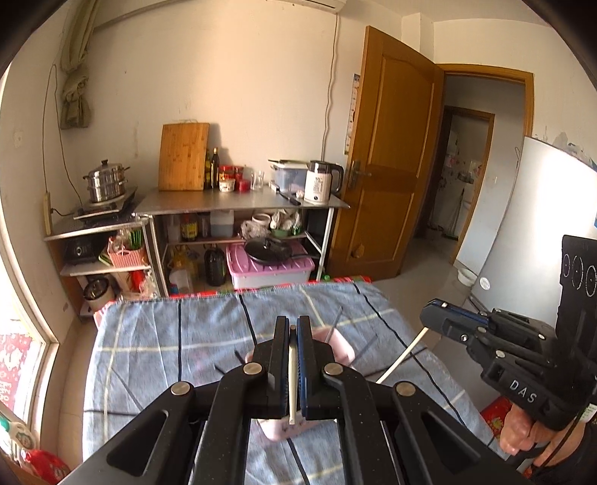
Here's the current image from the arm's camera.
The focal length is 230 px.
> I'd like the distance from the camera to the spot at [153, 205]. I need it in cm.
106.3
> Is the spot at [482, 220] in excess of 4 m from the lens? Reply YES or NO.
NO.
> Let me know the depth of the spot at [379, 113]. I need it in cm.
126.1
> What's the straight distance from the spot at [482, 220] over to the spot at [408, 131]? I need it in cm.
163.3
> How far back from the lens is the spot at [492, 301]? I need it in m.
0.728
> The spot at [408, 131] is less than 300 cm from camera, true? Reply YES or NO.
YES.
